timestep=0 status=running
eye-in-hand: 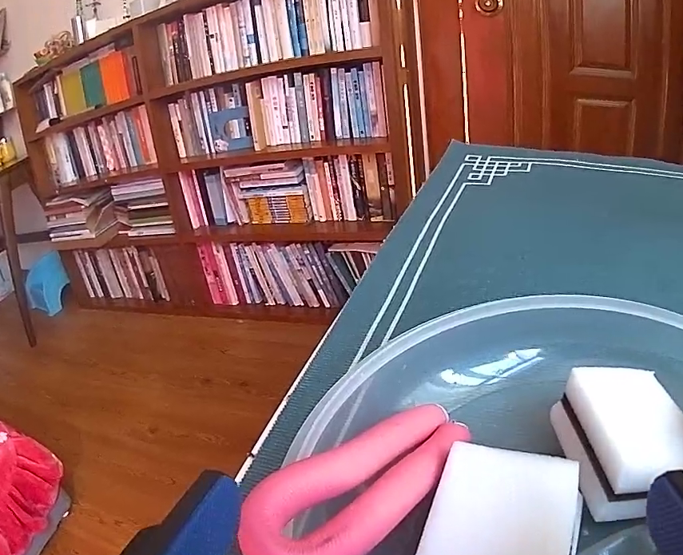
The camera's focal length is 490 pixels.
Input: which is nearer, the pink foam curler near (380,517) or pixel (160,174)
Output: The pink foam curler near (380,517)
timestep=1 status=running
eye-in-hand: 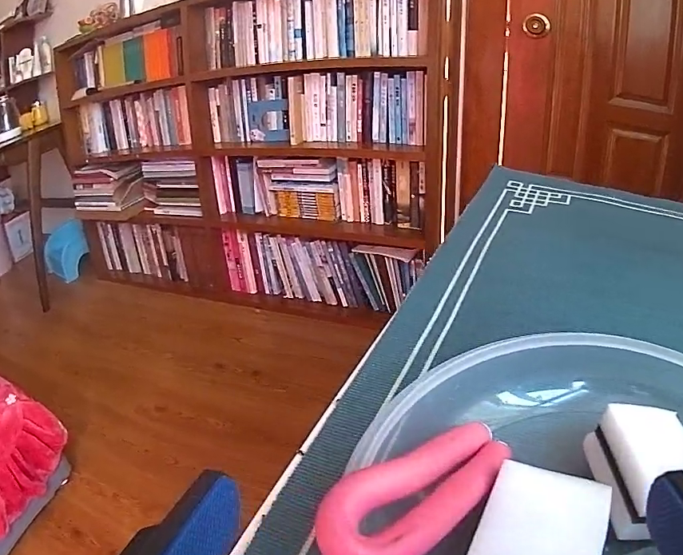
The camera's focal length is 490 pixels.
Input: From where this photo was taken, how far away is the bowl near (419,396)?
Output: Around 0.217 m
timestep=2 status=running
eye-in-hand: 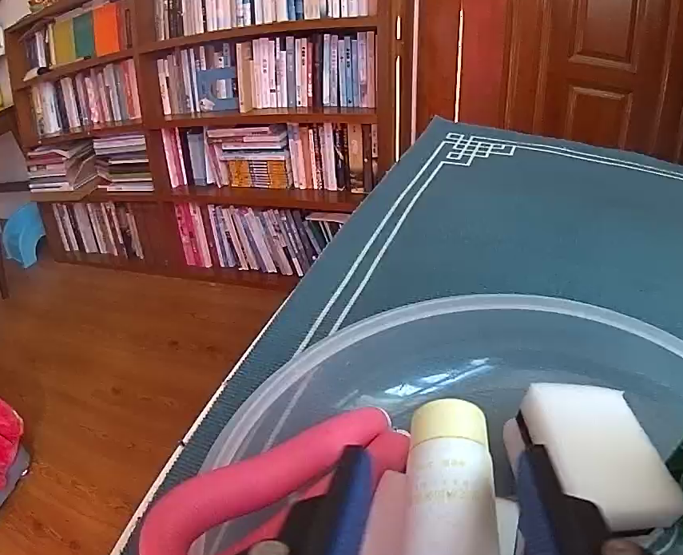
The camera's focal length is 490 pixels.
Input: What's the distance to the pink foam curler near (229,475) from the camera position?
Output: Around 0.131 m
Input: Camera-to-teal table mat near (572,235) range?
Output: Around 0.320 m
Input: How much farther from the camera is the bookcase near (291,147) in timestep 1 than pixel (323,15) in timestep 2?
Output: 0.278 m
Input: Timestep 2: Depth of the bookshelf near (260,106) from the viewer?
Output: Around 1.354 m
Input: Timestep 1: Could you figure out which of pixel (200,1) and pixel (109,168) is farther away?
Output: Pixel (109,168)
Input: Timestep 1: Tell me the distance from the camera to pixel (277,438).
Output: Around 1.191 m
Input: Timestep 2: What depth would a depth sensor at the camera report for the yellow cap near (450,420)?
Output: Around 0.133 m
